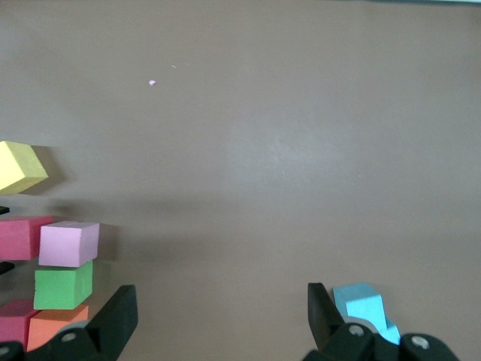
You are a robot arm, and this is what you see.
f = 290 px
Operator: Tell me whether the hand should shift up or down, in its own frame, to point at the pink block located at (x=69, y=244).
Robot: Shift down.
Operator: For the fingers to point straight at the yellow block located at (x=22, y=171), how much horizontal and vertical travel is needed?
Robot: I'd say 31.8 centimetres left and 4.4 centimetres up.
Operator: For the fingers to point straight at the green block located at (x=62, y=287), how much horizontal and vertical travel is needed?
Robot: I'd say 25.8 centimetres left and 13.1 centimetres down.
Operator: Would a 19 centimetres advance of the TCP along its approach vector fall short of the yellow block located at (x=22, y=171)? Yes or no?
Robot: yes
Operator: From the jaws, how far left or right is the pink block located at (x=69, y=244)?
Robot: Should be 24.6 centimetres left.
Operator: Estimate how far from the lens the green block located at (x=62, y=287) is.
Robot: That's 43.5 centimetres.
